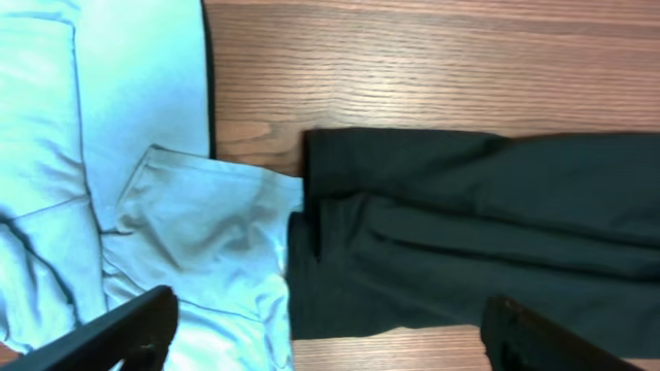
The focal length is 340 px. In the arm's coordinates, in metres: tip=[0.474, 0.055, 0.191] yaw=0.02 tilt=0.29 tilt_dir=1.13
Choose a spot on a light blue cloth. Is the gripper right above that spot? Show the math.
Light blue cloth: pixel (110, 86)
Where the gripper would land: (301, 183)
Gap right in the picture ≈ -0.132 m
Gap up in the picture ≈ 0.073 m
Picture right, in the arm's axes = (cos(yaw), sin(yaw)) = (cos(0.02), sin(0.02)) = (1.000, 0.020)
Picture up, in the arm's axes = (-sin(yaw), cos(yaw)) = (-0.020, 1.000)
Move = gap right · picture right + gap up · picture up = -0.132 · (1.000, 0.020) + 0.073 · (-0.020, 1.000) = (-0.133, 0.070) m
Target = tip + move = (0.474, 0.055) + (-0.133, 0.070) = (0.341, 0.125) m
Distance to move = √((-0.133)² + 0.070²) = 0.150 m
Lined up (within 0.02 m)? 0.150 ≥ 0.02, so no
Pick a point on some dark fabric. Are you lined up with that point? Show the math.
Dark fabric: pixel (455, 217)
Where the gripper would land: (301, 183)
Gap right in the picture ≈ 0.134 m
Gap up in the picture ≈ -0.033 m
Picture right, in the arm's axes = (cos(yaw), sin(yaw)) = (cos(0.02), sin(0.02)) = (1.000, 0.020)
Picture up, in the arm's axes = (-sin(yaw), cos(yaw)) = (-0.020, 1.000)
Move = gap right · picture right + gap up · picture up = 0.134 · (1.000, 0.020) + (-0.033) · (-0.020, 1.000) = (0.135, -0.030) m
Target = tip + move = (0.474, 0.055) + (0.135, -0.030) = (0.609, 0.025) m
Distance to move = √(0.135² + (-0.030)²) = 0.138 m
Lined up (within 0.02 m)? 0.138 ≥ 0.02, so no
